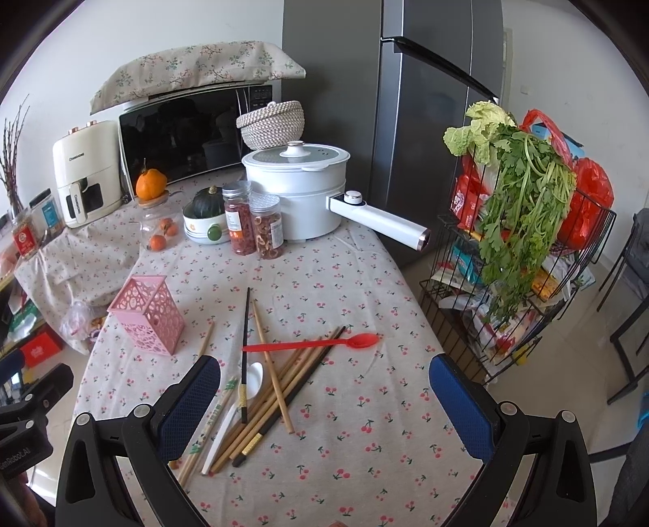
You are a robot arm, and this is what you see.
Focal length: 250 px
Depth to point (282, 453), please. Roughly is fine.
23cm
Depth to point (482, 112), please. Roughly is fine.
26cm
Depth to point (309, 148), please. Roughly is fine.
52cm
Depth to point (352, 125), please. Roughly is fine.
62cm
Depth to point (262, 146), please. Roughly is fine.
52cm
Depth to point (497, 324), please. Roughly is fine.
38cm
